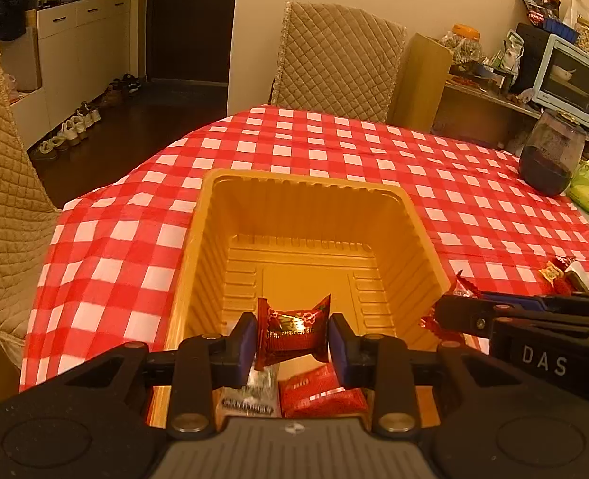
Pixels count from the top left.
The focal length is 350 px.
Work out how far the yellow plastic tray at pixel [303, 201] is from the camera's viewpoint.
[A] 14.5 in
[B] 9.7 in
[A]
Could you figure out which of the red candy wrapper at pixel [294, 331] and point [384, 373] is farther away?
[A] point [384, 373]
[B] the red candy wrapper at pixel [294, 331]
[B]
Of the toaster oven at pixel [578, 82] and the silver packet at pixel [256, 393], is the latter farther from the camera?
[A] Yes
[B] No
[B]
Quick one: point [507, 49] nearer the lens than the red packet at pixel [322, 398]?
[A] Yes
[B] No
[B]
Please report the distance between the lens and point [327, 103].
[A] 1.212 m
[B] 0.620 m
[A]
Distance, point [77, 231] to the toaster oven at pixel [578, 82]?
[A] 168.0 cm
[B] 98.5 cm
[A]
